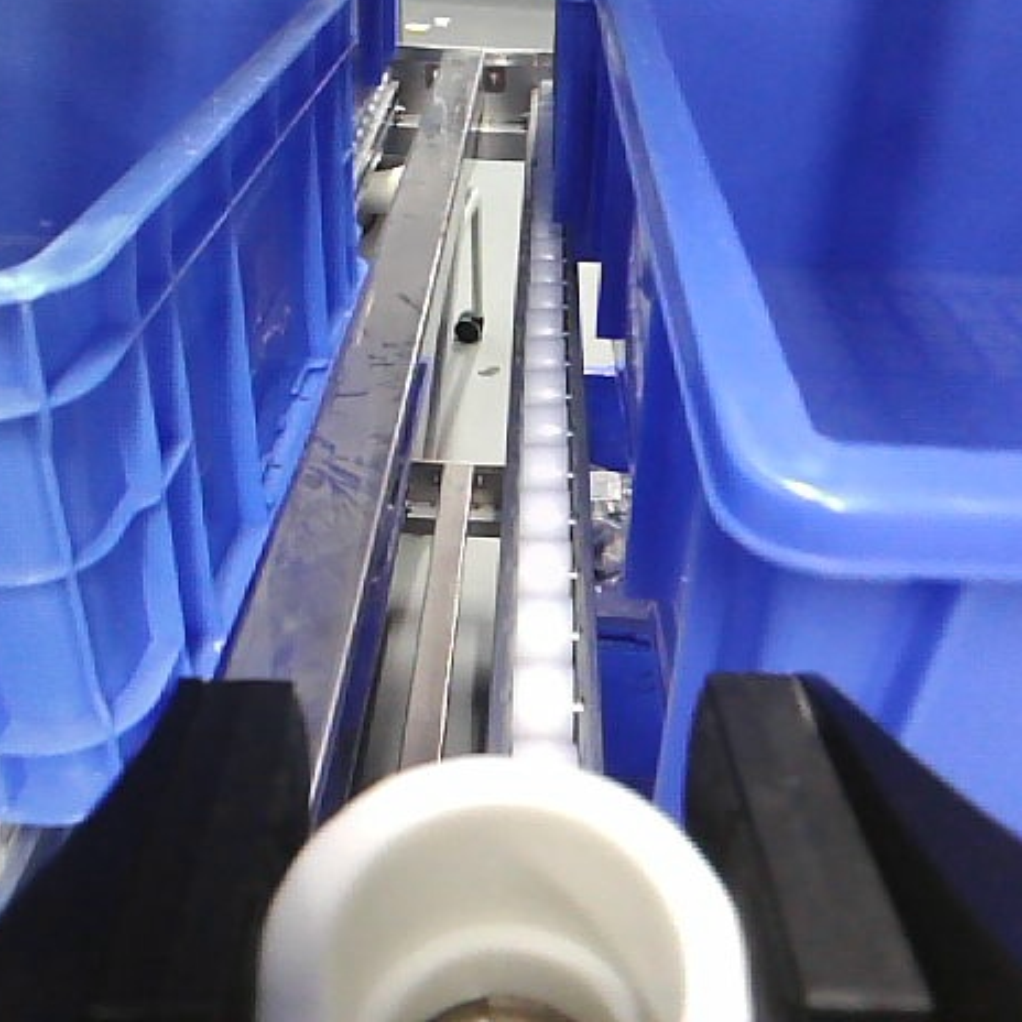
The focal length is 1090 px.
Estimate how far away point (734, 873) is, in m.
0.090
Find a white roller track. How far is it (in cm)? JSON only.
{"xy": [545, 518], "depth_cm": 46.0}
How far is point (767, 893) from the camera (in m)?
0.081
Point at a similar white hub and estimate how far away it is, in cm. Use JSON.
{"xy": [507, 901], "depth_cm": 9.5}
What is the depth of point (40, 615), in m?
0.275
